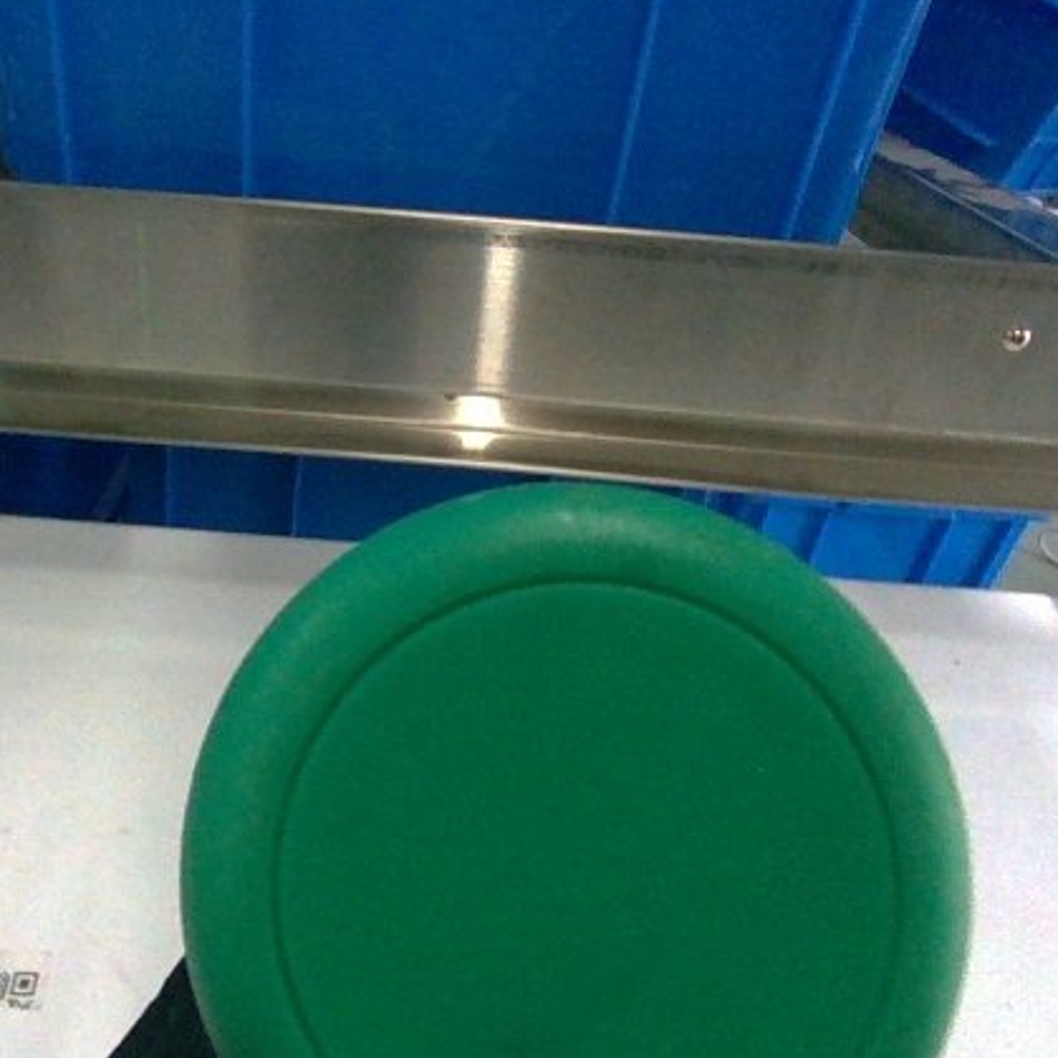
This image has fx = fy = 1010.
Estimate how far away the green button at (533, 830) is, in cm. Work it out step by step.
Actual size ≈ 5.1 cm
Edges: (185, 830), (965, 830)
Size in the image = 965 − 185 = 780 px
Distance from the camera = focal length × actual size ÷ size in the image = 1010 × 5.1 ÷ 780 = 6.6 cm
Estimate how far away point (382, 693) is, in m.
0.06
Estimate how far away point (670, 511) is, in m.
0.06
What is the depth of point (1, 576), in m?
0.46
